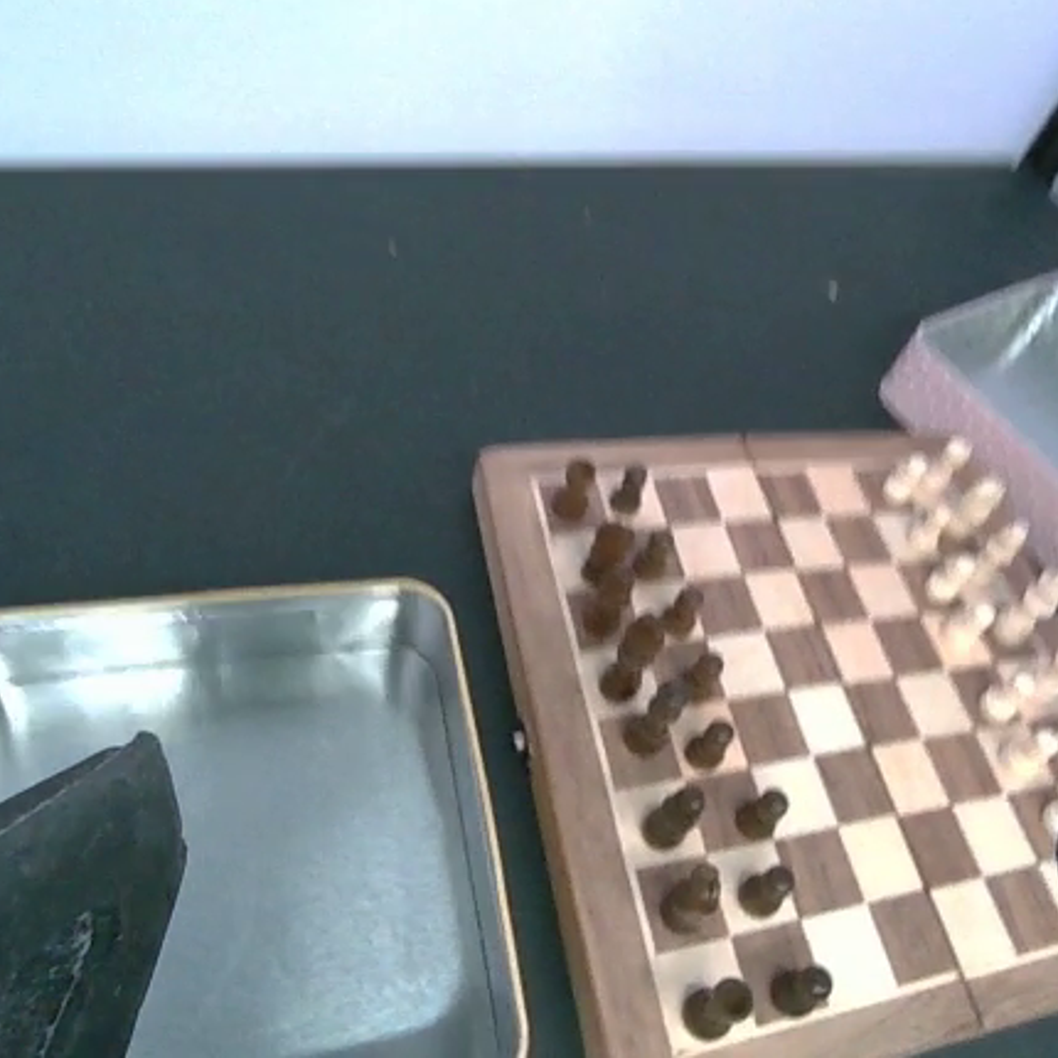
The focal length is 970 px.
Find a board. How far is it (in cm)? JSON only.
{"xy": [914, 842], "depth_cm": 39.8}
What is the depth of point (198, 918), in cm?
33.7
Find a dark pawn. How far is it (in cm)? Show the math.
Pixel: (798, 990)
Endpoints: (770, 997), (831, 986)
Apparent size = sqrt((831 - 770)^2 + (997 - 986)^2) = 62 px
Actual size ≈ 2.2 cm
Depth = focal length * actual size / apparent size = 970 * 2.2 / 62 = 34.4 cm
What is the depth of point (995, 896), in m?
0.39
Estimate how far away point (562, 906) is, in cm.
36.3
